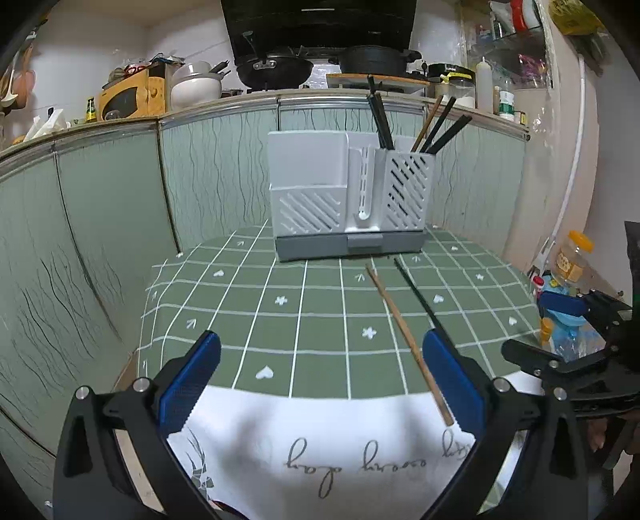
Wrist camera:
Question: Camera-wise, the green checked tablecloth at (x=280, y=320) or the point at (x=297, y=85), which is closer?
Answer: The green checked tablecloth at (x=280, y=320) is the nearer one.

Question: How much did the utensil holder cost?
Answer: The photo can't tell us its price.

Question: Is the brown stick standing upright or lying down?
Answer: Lying down on the table.

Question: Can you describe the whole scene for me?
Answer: A table with a green and white checked cover stands in a kitchen, with a utensil holder and loose sticks on it. Behind it is a curved counter with pale green panels, topped with pans, bowls and bottles. Dark gripper arms with blue pads reach in from the bottom corners.

